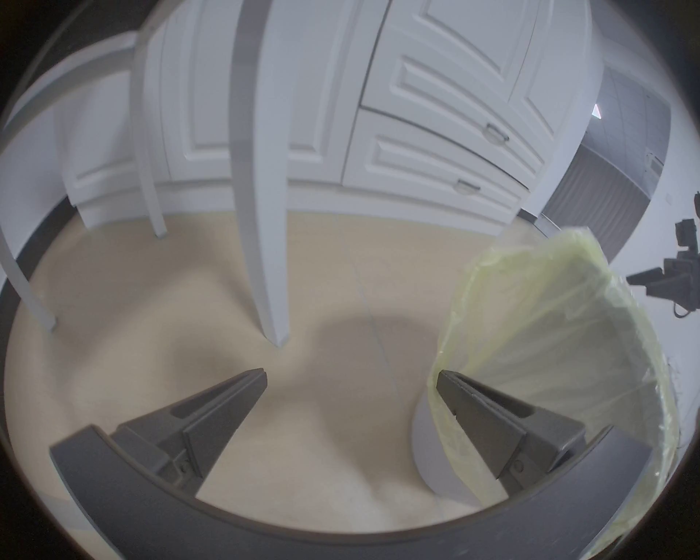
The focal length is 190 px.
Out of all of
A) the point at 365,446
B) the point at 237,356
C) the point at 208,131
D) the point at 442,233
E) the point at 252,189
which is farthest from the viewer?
the point at 442,233

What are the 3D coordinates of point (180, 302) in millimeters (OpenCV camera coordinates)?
(-254, 33, 225)

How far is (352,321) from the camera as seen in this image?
285 millimetres

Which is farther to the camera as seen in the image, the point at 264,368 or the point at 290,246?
the point at 290,246

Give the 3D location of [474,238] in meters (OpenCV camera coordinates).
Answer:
(0.479, -0.164, 0.637)

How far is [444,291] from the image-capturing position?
381 mm

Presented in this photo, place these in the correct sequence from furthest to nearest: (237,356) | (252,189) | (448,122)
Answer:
1. (448,122)
2. (237,356)
3. (252,189)

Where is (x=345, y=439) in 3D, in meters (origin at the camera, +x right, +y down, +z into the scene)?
(-0.004, 0.177, 0.172)

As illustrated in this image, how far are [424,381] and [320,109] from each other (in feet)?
1.676

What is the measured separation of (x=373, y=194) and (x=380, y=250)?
0.169 meters

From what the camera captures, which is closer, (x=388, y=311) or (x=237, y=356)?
(x=237, y=356)

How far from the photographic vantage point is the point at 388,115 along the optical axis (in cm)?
32.0

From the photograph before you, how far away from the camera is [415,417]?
0.198m

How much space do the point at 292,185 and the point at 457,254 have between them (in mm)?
486

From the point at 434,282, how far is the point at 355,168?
1.047ft

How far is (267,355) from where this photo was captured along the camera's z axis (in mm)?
217

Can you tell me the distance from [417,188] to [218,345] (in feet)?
1.867

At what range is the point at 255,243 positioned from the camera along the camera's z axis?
0.386ft

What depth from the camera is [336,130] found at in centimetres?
33.0

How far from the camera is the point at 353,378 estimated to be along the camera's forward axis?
8.83 inches

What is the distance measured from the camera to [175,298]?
8.96 inches

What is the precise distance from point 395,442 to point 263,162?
287 millimetres
